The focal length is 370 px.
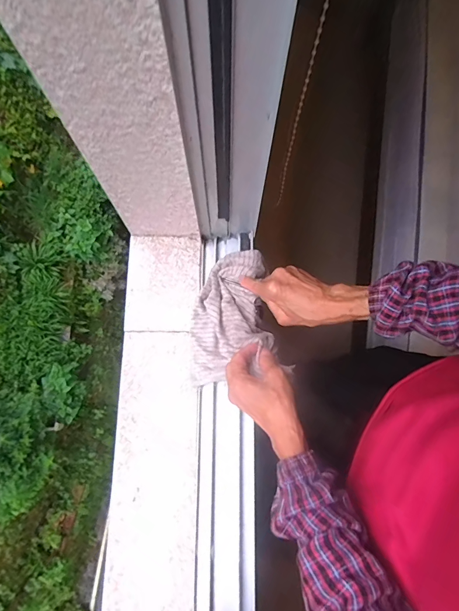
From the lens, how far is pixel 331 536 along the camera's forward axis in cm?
33.8

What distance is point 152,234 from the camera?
0.60 meters

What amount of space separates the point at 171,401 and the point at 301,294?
253mm

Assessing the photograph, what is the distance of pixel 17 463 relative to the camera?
2396 millimetres

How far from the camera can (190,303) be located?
577 mm

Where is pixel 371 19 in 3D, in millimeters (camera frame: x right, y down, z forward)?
(459, -924, 1192)

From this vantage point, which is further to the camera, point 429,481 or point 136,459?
point 136,459

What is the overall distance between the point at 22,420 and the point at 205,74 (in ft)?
8.99

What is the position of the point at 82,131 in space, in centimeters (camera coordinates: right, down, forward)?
(-14.5, -17.1, 36.3)

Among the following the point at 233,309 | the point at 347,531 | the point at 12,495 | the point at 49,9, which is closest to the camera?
the point at 49,9

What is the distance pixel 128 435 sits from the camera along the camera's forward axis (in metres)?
0.54

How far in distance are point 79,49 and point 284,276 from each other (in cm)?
29.9

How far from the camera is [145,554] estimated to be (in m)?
0.50

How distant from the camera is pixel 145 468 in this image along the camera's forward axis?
52.4 cm

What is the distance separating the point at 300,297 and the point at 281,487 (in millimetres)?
211

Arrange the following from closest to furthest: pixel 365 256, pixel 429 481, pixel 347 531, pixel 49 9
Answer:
pixel 49 9 → pixel 429 481 → pixel 347 531 → pixel 365 256

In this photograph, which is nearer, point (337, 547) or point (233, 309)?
point (337, 547)

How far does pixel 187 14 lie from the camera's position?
0.24 meters

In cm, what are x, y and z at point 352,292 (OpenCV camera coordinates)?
(14.4, -1.5, 43.3)

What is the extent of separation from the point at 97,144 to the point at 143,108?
80 millimetres

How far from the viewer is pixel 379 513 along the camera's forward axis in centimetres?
35.4

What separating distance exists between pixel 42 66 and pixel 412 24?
1194 mm
